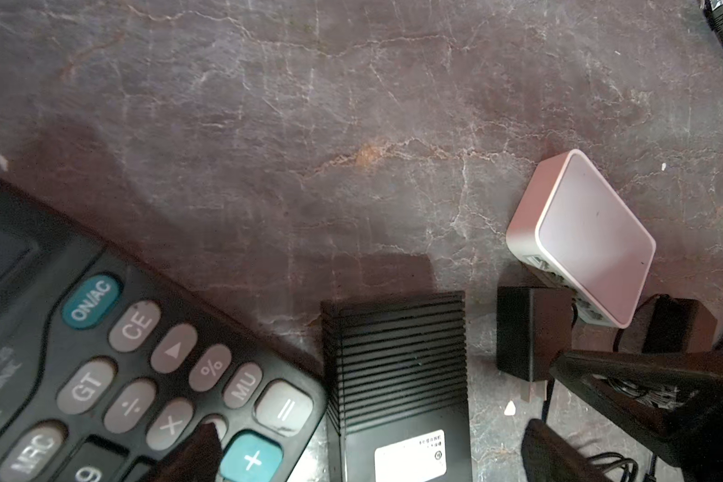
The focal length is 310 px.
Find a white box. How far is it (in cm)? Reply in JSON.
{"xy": [576, 233], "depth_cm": 18.8}
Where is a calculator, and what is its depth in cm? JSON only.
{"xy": [89, 363], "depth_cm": 9.8}
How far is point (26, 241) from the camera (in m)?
0.089
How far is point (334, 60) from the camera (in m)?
0.157
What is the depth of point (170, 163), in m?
0.130
